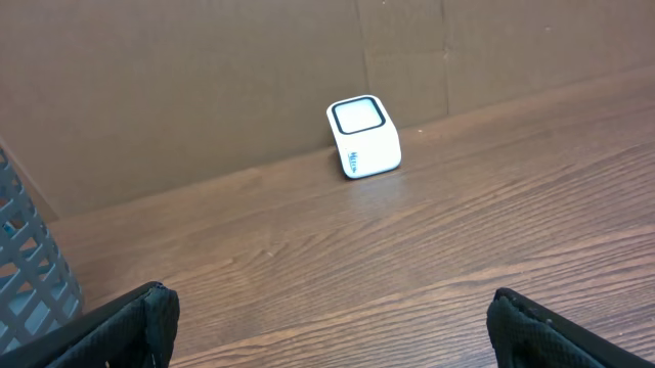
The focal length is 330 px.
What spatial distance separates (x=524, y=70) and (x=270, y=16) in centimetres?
47.7

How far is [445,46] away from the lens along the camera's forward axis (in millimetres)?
585

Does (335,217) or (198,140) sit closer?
(335,217)

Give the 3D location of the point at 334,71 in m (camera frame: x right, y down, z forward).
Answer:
(0.010, -0.199, 0.580)

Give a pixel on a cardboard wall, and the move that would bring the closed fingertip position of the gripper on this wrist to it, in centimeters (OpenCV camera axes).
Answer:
(205, 82), offset (-20.9, -20.9, 47.0)

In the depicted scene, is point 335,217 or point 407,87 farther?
point 407,87

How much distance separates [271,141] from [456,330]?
1.529 feet

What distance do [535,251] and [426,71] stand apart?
39.5cm

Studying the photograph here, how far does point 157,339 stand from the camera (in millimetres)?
90

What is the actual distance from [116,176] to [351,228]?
488 mm

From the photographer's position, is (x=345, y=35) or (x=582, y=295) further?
(x=345, y=35)

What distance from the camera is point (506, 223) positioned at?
1.162 feet

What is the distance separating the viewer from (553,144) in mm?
470

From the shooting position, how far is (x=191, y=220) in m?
0.509

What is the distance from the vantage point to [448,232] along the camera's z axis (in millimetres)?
361

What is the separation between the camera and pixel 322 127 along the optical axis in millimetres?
627

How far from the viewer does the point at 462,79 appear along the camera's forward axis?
2.022 ft

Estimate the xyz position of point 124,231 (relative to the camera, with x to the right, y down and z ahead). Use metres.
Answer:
(-0.324, 0.074, 0.524)
